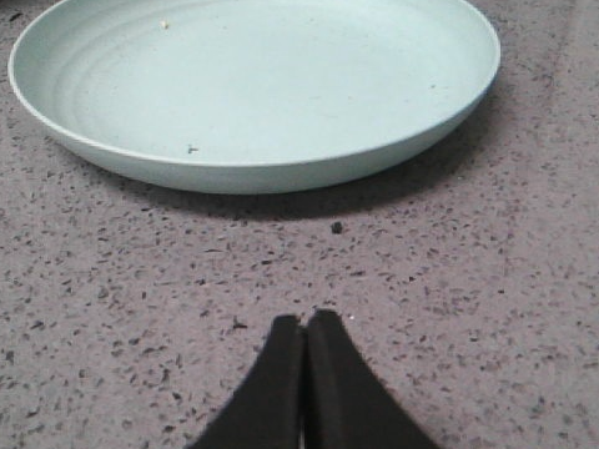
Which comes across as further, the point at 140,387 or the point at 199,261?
the point at 199,261

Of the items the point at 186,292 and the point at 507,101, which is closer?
the point at 186,292

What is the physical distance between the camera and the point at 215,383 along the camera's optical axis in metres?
0.16

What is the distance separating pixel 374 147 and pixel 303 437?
0.11m

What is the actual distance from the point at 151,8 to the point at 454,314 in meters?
0.23

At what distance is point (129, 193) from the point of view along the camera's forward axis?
21.9 cm

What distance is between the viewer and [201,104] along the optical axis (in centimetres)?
26.1

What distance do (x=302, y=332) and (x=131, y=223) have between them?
0.387ft

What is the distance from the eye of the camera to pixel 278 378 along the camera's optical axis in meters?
0.09

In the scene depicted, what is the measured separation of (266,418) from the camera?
80mm

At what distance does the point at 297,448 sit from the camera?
75 mm

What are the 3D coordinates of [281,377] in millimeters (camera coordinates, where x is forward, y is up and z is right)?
(90, -22, -3)

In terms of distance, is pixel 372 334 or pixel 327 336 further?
pixel 372 334

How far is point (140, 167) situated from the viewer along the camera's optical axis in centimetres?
19.4

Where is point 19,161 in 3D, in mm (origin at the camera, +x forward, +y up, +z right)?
(235, 24, -106)

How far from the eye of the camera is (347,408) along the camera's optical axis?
81mm

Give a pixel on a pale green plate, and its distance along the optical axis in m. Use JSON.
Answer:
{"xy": [252, 64], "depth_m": 0.287}

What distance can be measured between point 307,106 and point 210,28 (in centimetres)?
9.4
